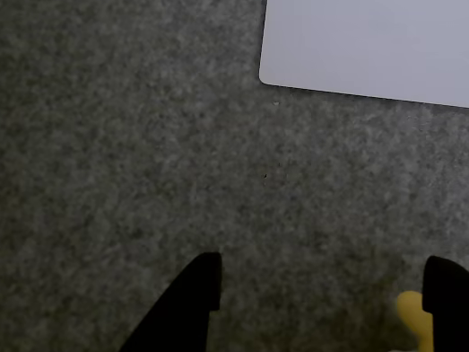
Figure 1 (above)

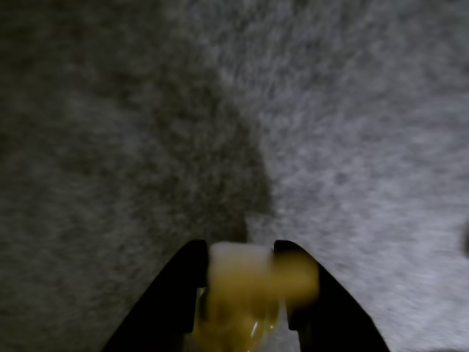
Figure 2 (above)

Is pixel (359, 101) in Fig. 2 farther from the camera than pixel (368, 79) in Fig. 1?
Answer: No.
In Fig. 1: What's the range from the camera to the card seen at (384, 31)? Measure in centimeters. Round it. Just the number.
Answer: 12
